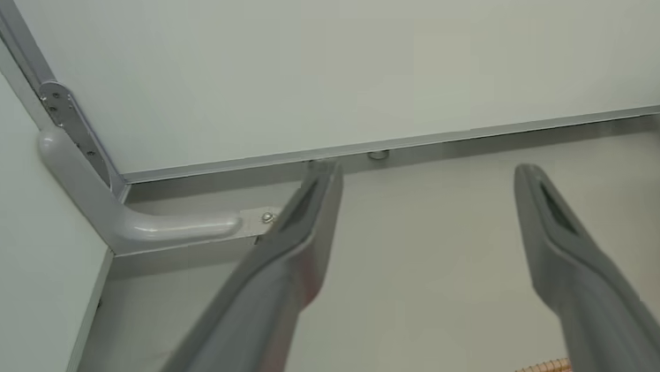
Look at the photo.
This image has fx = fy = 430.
From where the camera stands, is the point at (x=603, y=337) or the point at (x=611, y=205) closer? -> It looks like the point at (x=603, y=337) is nearer.
What's the length of the vector from the point at (x=134, y=247) to the point at (x=622, y=94)? -> Best guess: 75.7 centimeters.
Pick the farther one: the point at (x=469, y=292) or the point at (x=58, y=315). -> The point at (x=469, y=292) sits farther back.
Tell me the distance between the camera and the point at (x=279, y=188). -> The camera is 72.5 centimeters from the point at (x=279, y=188).
is the point at (x=134, y=247) further away than 36 centimeters from cam
Yes or no? -> Yes
Compute the norm of the vector from the point at (x=469, y=292) to the point at (x=603, y=337). -> Roughly 53.1 centimeters.
what depth is the point at (x=622, y=94) at -> The camera is 63.4 centimeters from the point at (x=622, y=94).
How long would a straight line from the point at (x=611, y=205) to the point at (x=58, y=315) be? -> Estimated: 72.6 centimeters.
